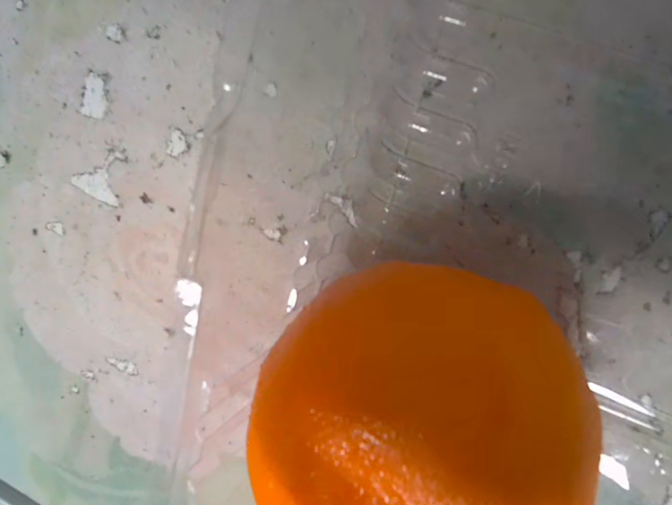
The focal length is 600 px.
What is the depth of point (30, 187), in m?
0.188
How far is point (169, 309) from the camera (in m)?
0.185
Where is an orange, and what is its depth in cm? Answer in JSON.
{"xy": [424, 425], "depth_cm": 11.0}
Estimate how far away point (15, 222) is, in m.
0.193
